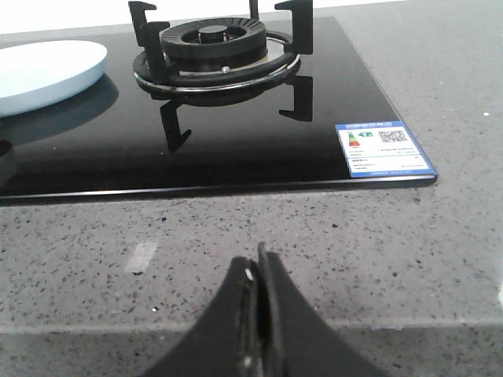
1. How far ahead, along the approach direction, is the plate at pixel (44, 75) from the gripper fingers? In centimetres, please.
33.3 centimetres
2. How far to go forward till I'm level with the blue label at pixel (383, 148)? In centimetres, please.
13.7 centimetres
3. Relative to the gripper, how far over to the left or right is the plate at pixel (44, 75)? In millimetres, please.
left 226 millimetres
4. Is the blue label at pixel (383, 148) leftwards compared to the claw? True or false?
false
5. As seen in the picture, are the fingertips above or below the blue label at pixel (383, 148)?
below
